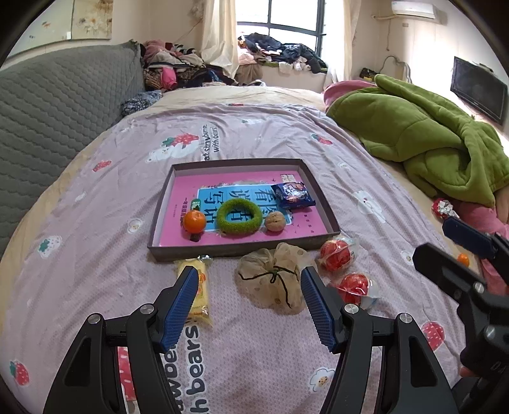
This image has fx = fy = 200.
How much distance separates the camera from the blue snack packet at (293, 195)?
about 35.0 centimetres
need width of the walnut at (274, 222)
about 3.5 centimetres
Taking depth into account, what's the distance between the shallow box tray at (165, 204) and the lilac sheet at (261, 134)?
about 37.3 centimetres
